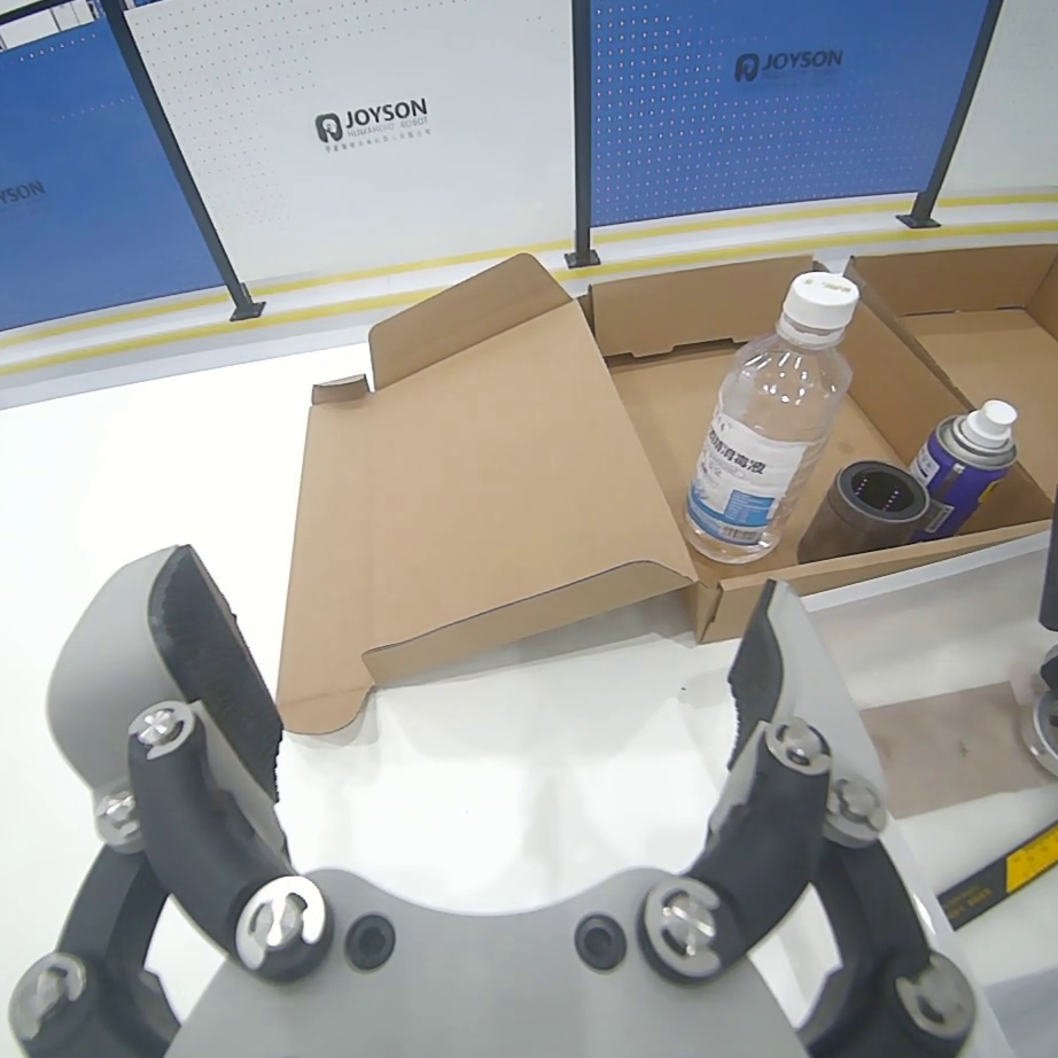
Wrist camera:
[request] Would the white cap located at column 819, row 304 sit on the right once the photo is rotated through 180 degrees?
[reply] no
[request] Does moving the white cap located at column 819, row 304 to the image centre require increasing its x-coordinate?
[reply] no
